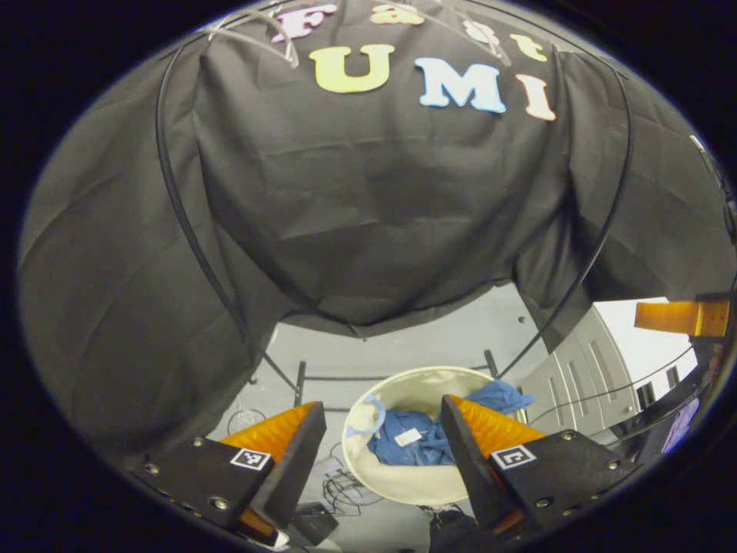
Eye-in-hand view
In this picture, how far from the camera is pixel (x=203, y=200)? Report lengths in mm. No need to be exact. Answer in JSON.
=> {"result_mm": 768}
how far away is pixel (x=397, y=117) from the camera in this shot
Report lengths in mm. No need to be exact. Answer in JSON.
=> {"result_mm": 680}
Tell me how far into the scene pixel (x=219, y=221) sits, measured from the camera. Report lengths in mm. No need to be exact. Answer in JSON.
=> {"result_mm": 855}
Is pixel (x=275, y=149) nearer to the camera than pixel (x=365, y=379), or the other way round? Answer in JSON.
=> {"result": "pixel (x=275, y=149)"}
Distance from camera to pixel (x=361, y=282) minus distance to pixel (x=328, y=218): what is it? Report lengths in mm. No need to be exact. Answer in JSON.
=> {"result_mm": 171}
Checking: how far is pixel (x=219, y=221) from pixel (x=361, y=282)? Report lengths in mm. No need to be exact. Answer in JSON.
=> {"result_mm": 682}
